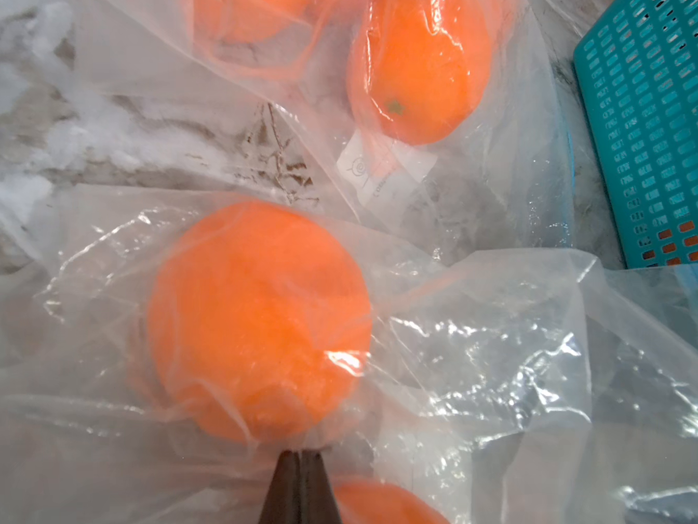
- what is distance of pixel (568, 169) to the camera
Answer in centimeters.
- ~32.0 centimeters
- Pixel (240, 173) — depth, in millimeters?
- ~157 millimeters
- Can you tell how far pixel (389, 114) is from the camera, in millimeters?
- ~183 millimeters
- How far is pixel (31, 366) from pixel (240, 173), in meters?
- ~0.104 meters
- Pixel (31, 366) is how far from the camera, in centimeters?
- ~9.9 centimeters
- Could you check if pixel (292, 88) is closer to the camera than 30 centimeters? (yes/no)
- yes
